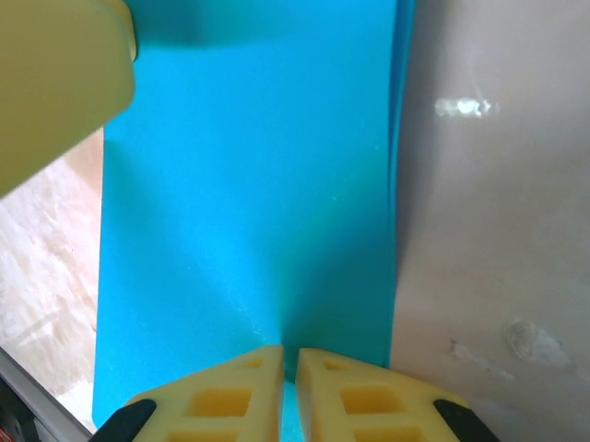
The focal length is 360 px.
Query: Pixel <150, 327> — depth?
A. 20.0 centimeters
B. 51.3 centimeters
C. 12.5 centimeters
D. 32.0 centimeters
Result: C
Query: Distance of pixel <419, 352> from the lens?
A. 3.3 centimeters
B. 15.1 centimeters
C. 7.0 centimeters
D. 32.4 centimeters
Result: C
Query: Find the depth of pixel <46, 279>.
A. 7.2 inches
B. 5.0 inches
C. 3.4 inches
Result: A
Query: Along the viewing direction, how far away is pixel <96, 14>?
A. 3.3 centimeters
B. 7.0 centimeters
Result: B
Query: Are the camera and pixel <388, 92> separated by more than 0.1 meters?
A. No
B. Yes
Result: A
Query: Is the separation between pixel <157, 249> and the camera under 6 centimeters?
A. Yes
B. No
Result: B
